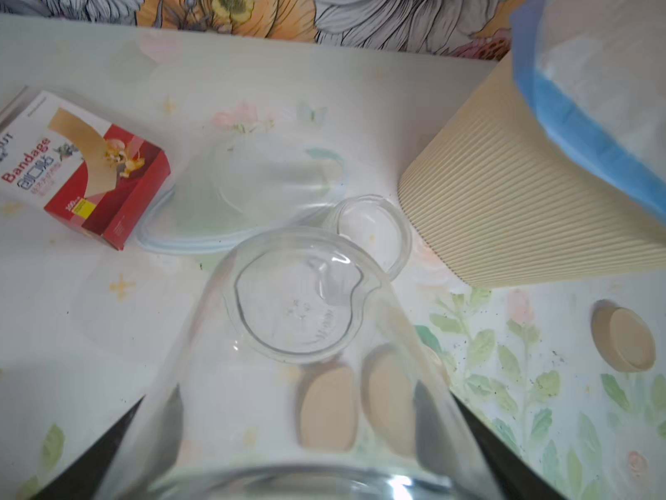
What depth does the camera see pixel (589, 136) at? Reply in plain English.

Along the camera's viewing axis, pixel (589, 136) is 200 millimetres out.

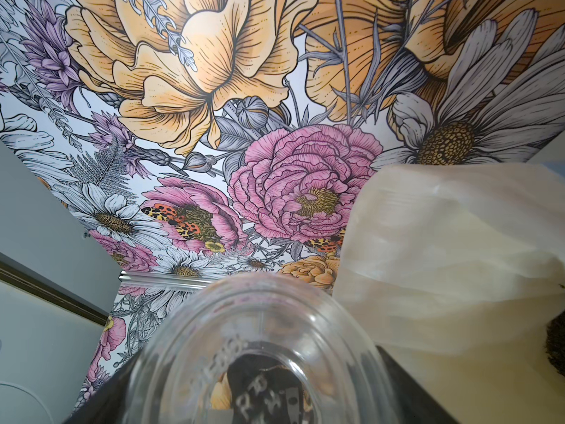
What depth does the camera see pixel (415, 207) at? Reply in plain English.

Along the camera's viewing axis, pixel (415, 207) is 256 millimetres out.

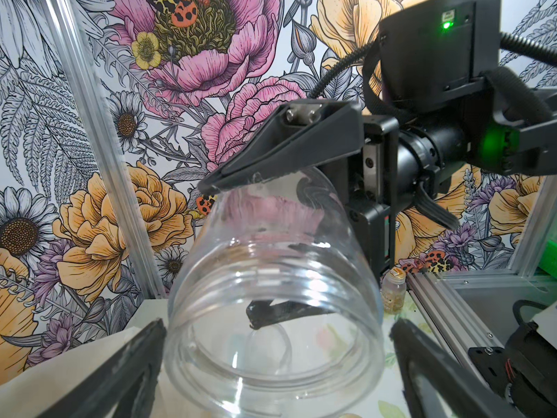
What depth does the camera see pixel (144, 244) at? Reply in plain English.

Along the camera's viewing axis, pixel (144, 244) is 632 millimetres out.

